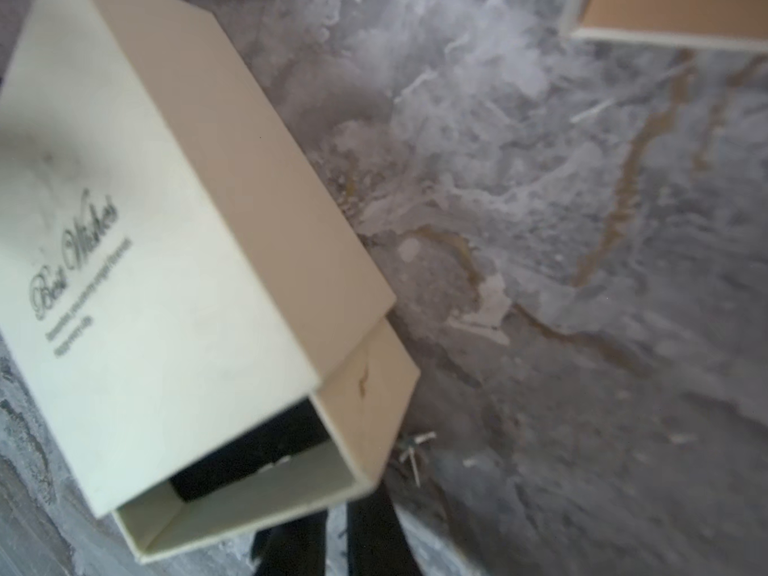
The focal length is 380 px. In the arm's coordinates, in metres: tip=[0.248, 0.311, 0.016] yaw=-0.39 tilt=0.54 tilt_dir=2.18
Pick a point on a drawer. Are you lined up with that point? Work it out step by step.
Drawer: at (366, 411)
Spot straight below the gripper: (350, 447)
Error right in the picture: about 0.015 m
Error up in the picture: about 0.028 m
Picture right, in the arm's axes = (cos(yaw), sin(yaw)) = (cos(-0.39), sin(-0.39)) = (0.925, -0.380)
Picture up, in the arm's axes = (-sin(yaw), cos(yaw)) = (0.380, 0.925)
Move = error right * picture right + error up * picture up = 0.015 * (0.925, -0.380) + 0.028 * (0.380, 0.925) = (0.025, 0.020) m
New position = tip + move = (0.248, 0.311) + (0.025, 0.020) = (0.273, 0.331) m
Length of the move = sqrt(0.025^2 + 0.020^2) = 0.032 m
Lined up (within 0.02 m)? 0.032 >= 0.02, so no
